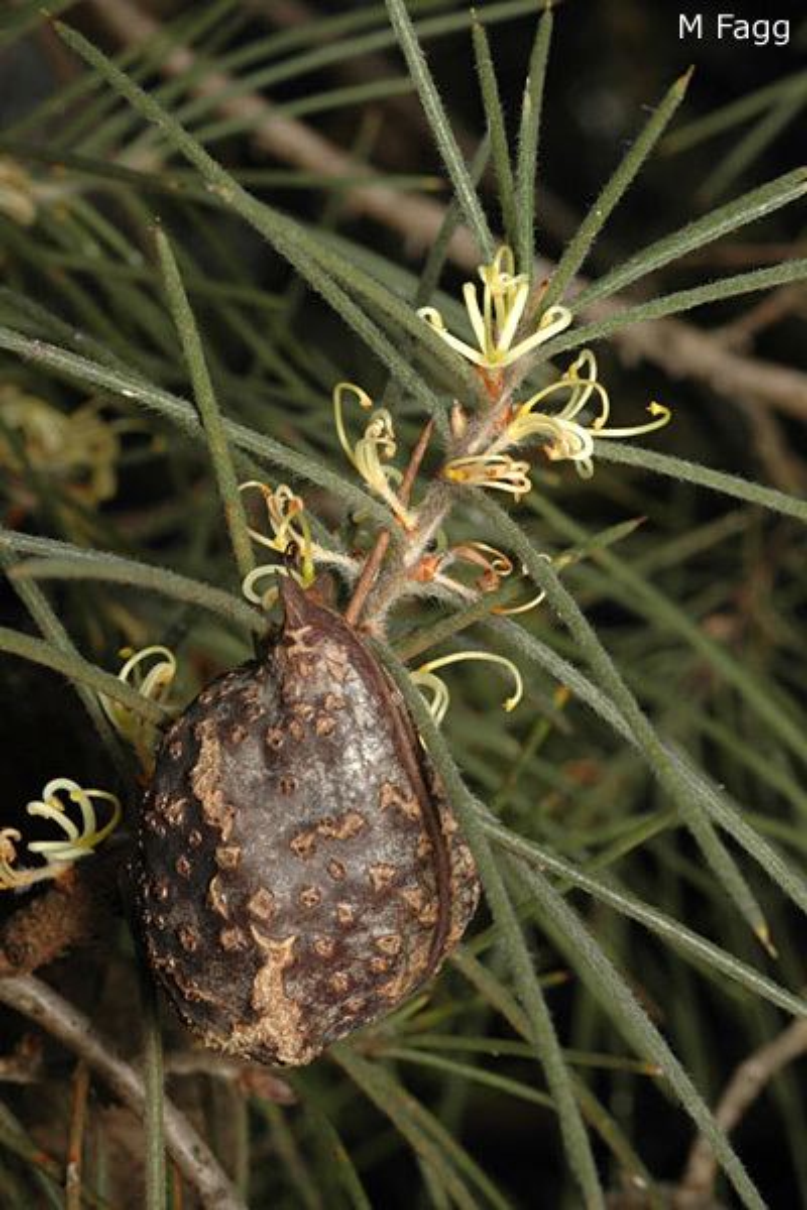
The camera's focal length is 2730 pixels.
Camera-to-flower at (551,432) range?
I'd say 6.7 inches.
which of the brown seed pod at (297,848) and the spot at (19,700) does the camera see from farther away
The spot at (19,700) is further away.
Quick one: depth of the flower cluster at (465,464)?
I'd estimate 6.6 inches.
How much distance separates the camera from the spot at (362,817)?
Around 6.4 inches.
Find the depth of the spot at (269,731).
Its depth is about 6.4 inches.
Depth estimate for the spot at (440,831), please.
Roughly 6.5 inches.
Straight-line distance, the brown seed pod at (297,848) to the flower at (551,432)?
Just about 1.2 inches.
